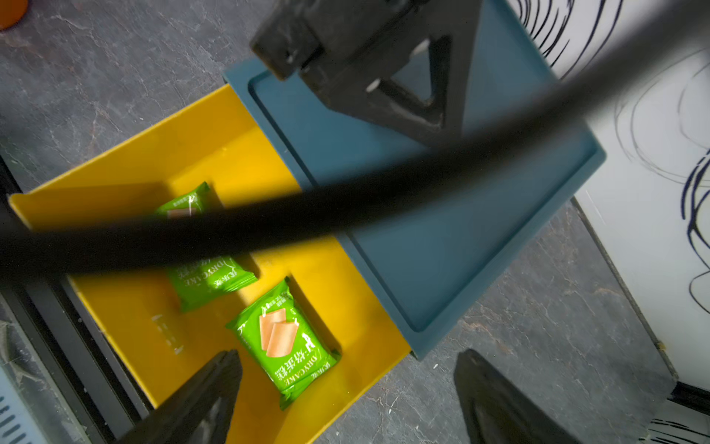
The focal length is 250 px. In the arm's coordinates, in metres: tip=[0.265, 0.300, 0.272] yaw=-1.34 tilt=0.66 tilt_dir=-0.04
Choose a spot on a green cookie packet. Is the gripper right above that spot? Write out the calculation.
Green cookie packet: pixel (272, 329)
Going straight down, the gripper lands at: (321, 312)
Gap right in the picture ≈ -0.037 m
Gap up in the picture ≈ -0.009 m
Picture right, in the arm's axes = (cos(yaw), sin(yaw)) = (cos(-1.34), sin(-1.34)) = (0.229, -0.973)
Picture up, in the arm's axes = (-sin(yaw), cos(yaw)) = (0.973, 0.229)
Move = gap right × picture right + gap up × picture up = -0.037 × (0.229, -0.973) + (-0.009) × (0.973, 0.229) = (-0.017, 0.034) m
Target = tip + move = (0.265, 0.300) + (-0.017, 0.034) = (0.248, 0.334) m
Length of the move = √((-0.017)² + 0.034²) = 0.038 m
Lined up (within 0.02 m)? 0.038 ≥ 0.02, so no
